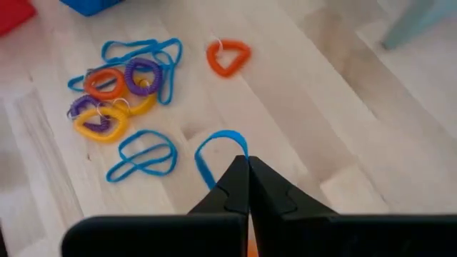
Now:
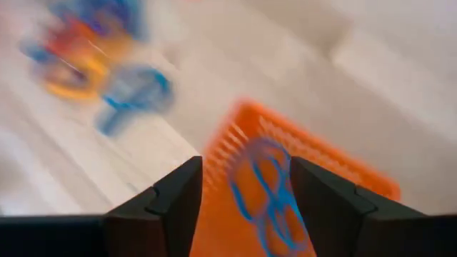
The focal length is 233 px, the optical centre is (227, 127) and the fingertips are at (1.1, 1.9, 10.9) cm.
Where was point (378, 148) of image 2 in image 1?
out of view
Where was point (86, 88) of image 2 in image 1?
[109, 135]
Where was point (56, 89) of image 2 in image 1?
[84, 128]
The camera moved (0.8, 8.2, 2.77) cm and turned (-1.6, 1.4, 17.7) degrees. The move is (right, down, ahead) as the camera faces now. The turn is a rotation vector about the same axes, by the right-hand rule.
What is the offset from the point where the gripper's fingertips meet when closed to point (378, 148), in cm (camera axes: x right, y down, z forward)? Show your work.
In image 1: out of view, so can't triangulate
Depth: about 19.8 cm
Right of the camera: about 13.1 cm
Down from the camera: about 1.9 cm
Offset = (right, down, depth) - fingertips = (13.1, 1.9, 19.8) - (1.1, 1.9, 10.9) = (12.0, 0.0, 8.9) cm
Between the fingers? no
